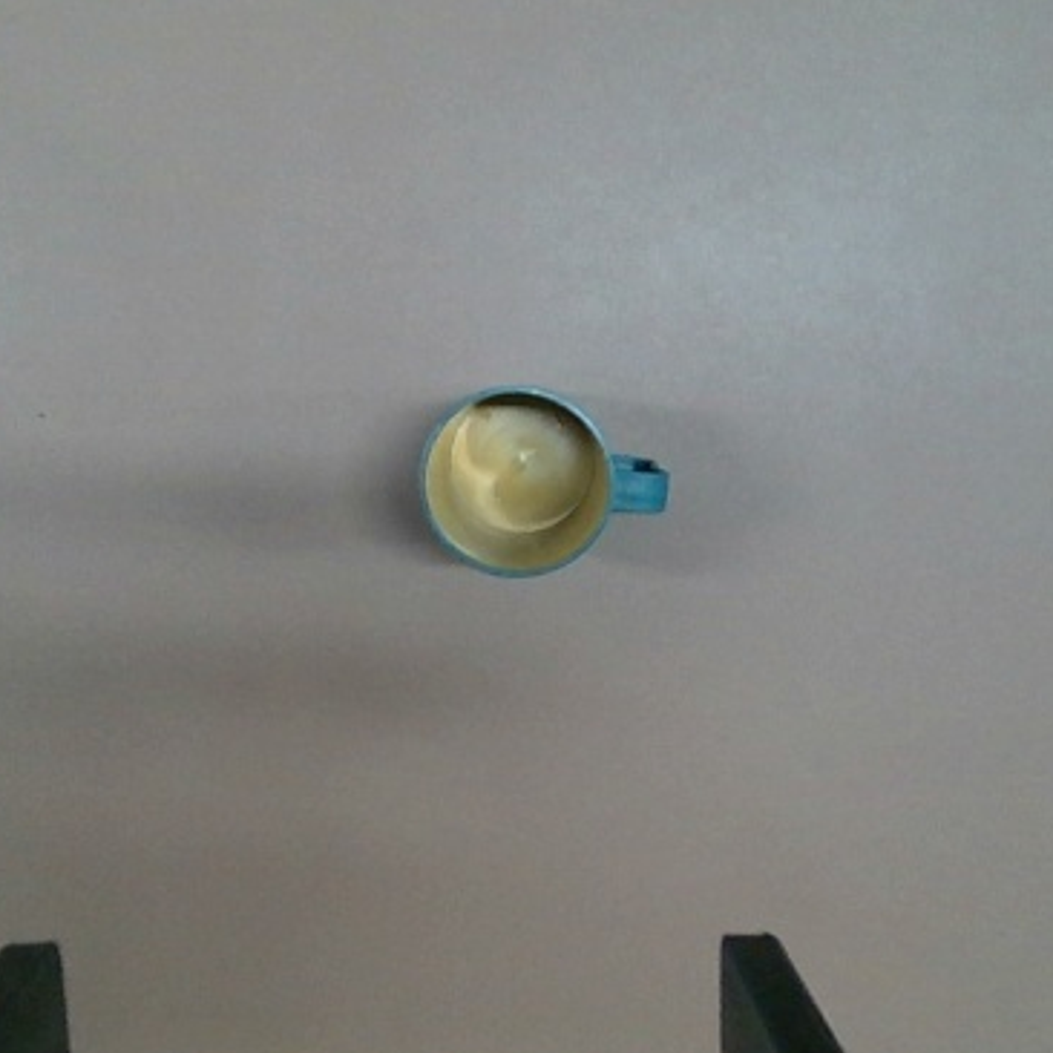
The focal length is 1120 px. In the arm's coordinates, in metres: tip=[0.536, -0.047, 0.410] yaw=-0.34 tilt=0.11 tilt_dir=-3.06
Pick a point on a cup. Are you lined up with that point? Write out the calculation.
Cup: at (527, 484)
Going straight down, the gripper lands at: (521, 541)
Offset right in the picture ≈ 0.003 m
Offset up in the picture ≈ 0.027 m
Picture right, in the arm's axes = (cos(yaw), sin(yaw)) = (cos(-0.34), sin(-0.34)) = (0.943, -0.333)
Picture up, in the arm's axes = (-sin(yaw), cos(yaw)) = (0.333, 0.943)
Move = offset right × picture right + offset up × picture up = 0.003 × (0.943, -0.333) + 0.027 × (0.333, 0.943) = (0.012, 0.024) m
New position = tip + move = (0.536, -0.047) + (0.012, 0.024) = (0.548, -0.023) m
Distance to move = √(0.012² + 0.024²) = 0.027 m
Lined up (within 0.02 m)? 0.027 ≥ 0.02, so no
